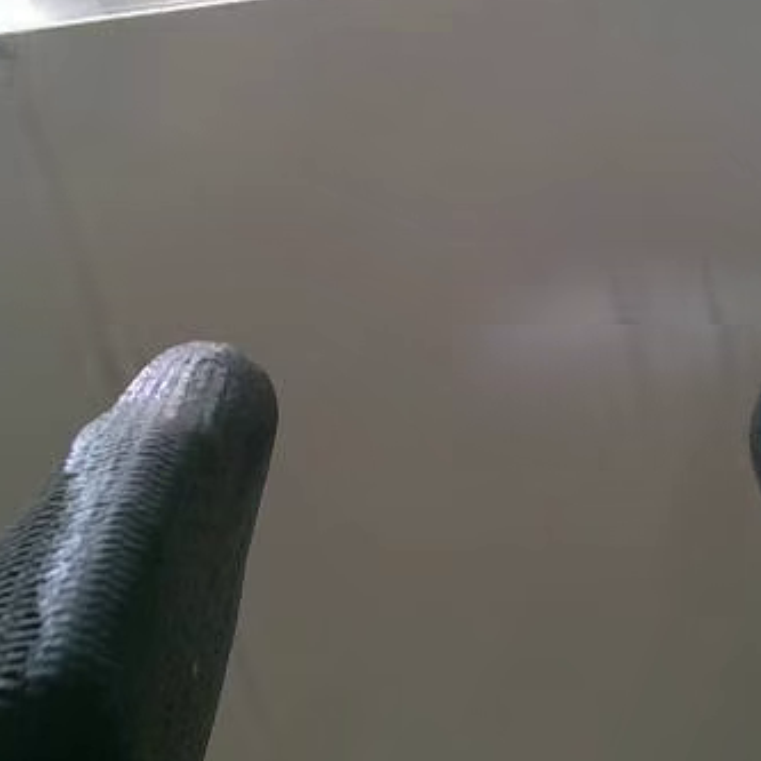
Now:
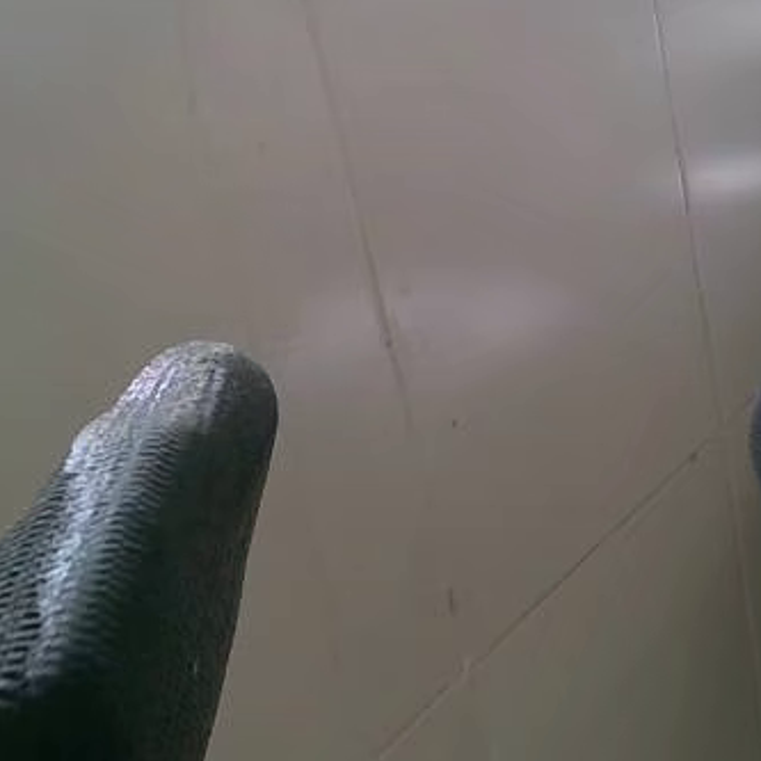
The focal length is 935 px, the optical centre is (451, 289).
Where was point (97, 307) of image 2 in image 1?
[515, 272]
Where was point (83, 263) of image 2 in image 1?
[506, 235]
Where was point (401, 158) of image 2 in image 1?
[722, 147]
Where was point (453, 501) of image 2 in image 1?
out of view
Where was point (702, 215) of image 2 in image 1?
out of view
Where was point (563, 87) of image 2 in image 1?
out of view
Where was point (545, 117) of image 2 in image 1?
out of view
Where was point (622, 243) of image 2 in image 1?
out of view
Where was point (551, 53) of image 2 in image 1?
out of view
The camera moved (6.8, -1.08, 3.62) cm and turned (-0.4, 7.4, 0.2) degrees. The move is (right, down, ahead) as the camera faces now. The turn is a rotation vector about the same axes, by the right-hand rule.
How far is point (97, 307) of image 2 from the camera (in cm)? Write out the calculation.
Match in image 1: (515, 272)
Lens distortion: small
With the camera's turn undone = (515, 272) rotated by (0.4, -7.4, -0.2) degrees = (394, 265)
Disparity in x = 394 - 97 = 297 px
Pixels from centre = 394 - 451 = -57 px
Depth = (focal length * move right - pixels from centre * move ahead) / disparity = (935 * 6.8 - (-57) * 3.62) / 297 = (6358 - (-206.34)) / 297 = 6564.34 / 297 = 22.1 cm
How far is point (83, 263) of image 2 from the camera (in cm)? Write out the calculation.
Match in image 1: (506, 235)
Lens distortion: small
With the camera's turn undone = (506, 235) rotated by (0.4, -7.4, -0.2) degrees = (385, 228)
Disparity in x = 385 - 83 = 302 px
Pixels from centre = 385 - 451 = -66 px
Depth = (focal length * move right - pixels from centre * move ahead) / disparity = (935 * 6.8 - (-66) * 3.62) / 302 = (6358 - (-238.92)) / 302 = 6596.92 / 302 = 21.8 cm
